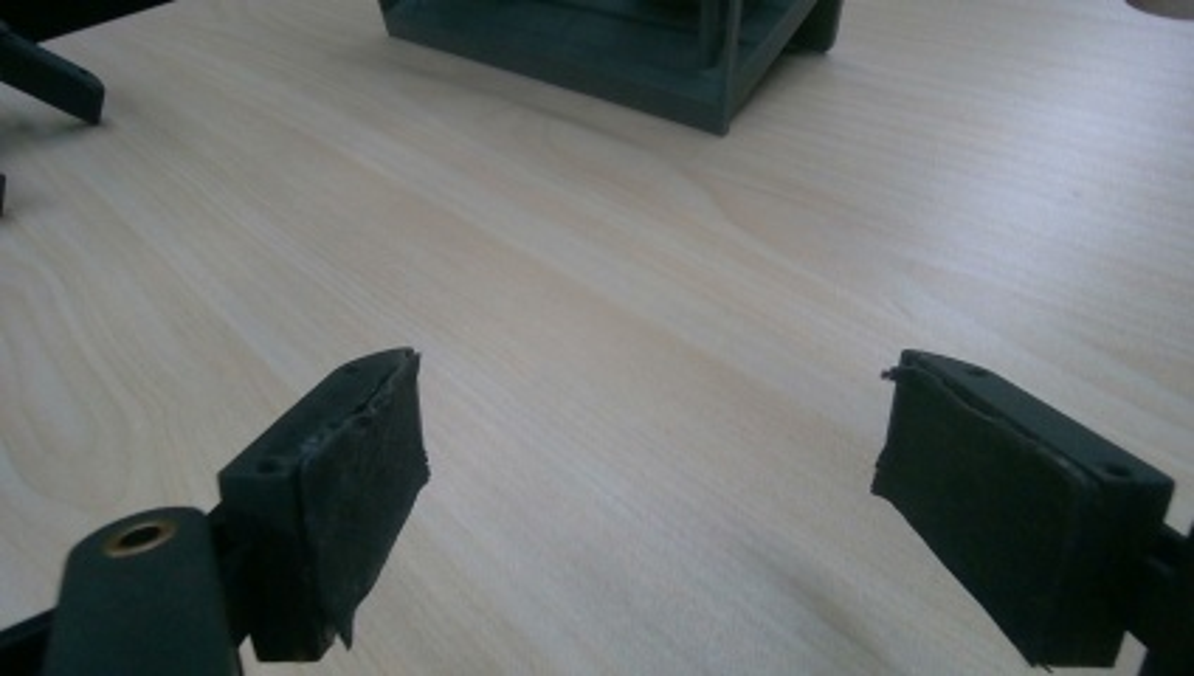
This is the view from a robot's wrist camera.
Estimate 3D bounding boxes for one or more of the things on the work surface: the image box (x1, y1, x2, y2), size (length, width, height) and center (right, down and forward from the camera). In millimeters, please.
- black plastic part: [873, 352, 1174, 668], [48, 15, 55], [63, 30, 102] mm

